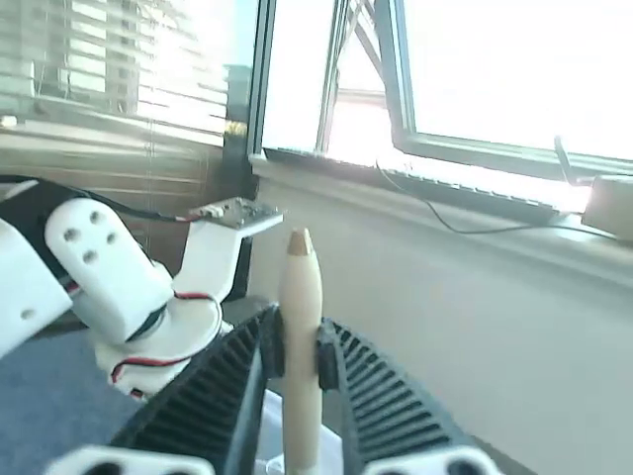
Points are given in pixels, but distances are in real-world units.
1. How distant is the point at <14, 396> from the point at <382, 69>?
approx 954 mm
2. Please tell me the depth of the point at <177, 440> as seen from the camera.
That's 81 mm.
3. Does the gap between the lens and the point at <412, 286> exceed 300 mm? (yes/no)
yes
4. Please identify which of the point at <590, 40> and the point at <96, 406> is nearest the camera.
the point at <96, 406>
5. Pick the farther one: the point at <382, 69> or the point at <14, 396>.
I'd go with the point at <382, 69>.
